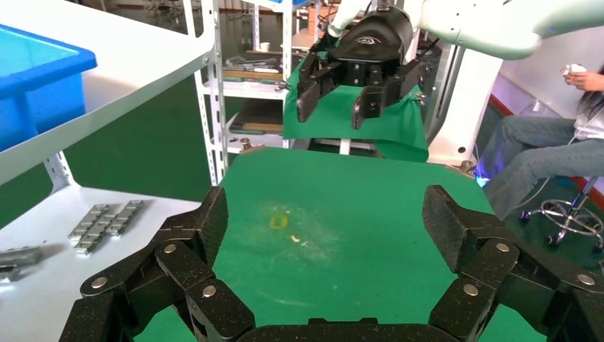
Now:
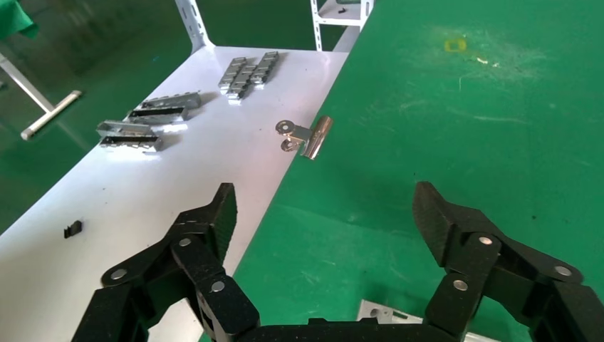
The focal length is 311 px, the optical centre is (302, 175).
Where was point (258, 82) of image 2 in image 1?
[114, 233]
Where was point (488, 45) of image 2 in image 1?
[303, 223]
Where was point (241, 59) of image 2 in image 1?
[102, 206]
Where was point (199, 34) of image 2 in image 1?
[63, 175]
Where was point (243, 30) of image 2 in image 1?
[141, 142]
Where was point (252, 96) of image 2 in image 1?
[105, 249]
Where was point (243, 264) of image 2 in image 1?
out of view
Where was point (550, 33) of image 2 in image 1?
[347, 214]
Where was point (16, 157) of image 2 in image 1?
out of view
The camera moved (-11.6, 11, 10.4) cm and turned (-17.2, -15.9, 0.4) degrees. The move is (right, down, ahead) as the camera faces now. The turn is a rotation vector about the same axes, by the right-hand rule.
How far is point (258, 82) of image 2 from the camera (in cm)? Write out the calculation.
Match in image 1: (114, 233)
Lens distortion: small
Without the rotation = (114, 233) rotated by (17.2, 15.9, -0.4) degrees = (219, 138)
Disparity in y = 138 - 82 = 56 px
Pixels from centre = 138 - 175 = -37 px
Depth = (focal length × move down - pixels from centre × move ahead) / disparity = (311 × 11 - (-37) × 10.4) / 56 = (3421 - (-384.8)) / 56 = 3805.8 / 56 = 68.0 cm
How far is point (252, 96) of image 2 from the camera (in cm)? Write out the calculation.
Match in image 1: (105, 249)
Lens distortion: small
Without the rotation = (105, 249) rotated by (17.2, 15.9, -0.4) degrees = (214, 152)
Disparity in y = 152 - 96 = 56 px
Pixels from centre = 152 - 175 = -23 px
Depth = (focal length × move down - pixels from centre × move ahead) / disparity = (311 × 11 - (-23) × 10.4) / 56 = (3421 - (-239.2)) / 56 = 3660.2 / 56 = 65.4 cm
